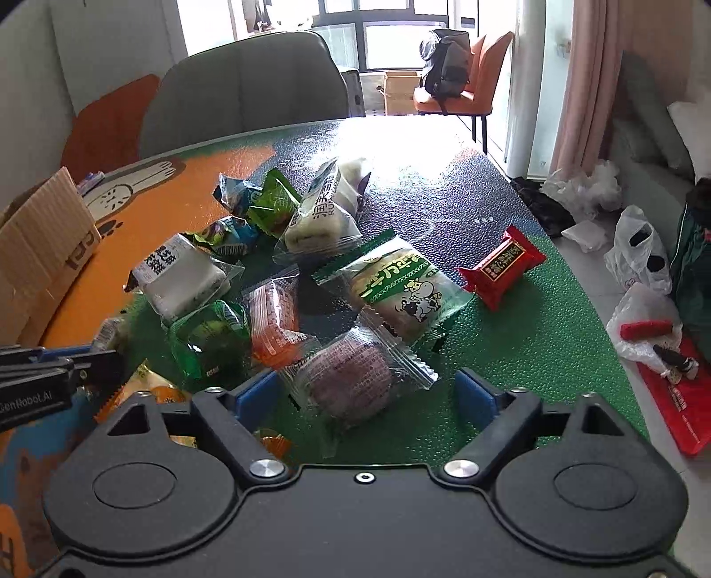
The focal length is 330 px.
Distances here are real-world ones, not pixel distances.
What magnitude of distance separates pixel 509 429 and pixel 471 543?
3.8 cm

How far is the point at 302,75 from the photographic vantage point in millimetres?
531

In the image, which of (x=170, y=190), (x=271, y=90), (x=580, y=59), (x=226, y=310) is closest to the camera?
(x=226, y=310)

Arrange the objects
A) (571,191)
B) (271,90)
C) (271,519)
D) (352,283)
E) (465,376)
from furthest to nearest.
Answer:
1. (571,191)
2. (271,90)
3. (352,283)
4. (465,376)
5. (271,519)

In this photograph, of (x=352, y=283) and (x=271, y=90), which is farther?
(x=271, y=90)

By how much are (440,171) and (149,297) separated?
276mm

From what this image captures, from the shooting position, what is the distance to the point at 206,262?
0.201 m

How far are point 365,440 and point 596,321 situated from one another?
0.154 meters

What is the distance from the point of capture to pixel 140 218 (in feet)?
0.988

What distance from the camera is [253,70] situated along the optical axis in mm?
551

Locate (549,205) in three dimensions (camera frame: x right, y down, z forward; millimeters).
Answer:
(921, -445, 1433)

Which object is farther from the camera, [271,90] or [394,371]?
[271,90]

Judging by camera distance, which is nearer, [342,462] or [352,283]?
[342,462]

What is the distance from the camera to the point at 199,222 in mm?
278

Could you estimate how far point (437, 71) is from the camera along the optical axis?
4.677ft

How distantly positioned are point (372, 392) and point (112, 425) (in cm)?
10.0

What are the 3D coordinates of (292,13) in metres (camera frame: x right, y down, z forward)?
(-0.635, -2.433, 2.045)

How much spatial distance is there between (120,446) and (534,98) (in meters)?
1.875

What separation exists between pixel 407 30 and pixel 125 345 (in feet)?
10.578

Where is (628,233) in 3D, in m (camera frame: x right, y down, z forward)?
(1.114, -0.259, 1.061)

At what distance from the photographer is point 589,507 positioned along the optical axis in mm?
38

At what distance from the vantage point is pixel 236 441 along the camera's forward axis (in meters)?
0.065

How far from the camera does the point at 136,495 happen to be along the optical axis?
4.0cm
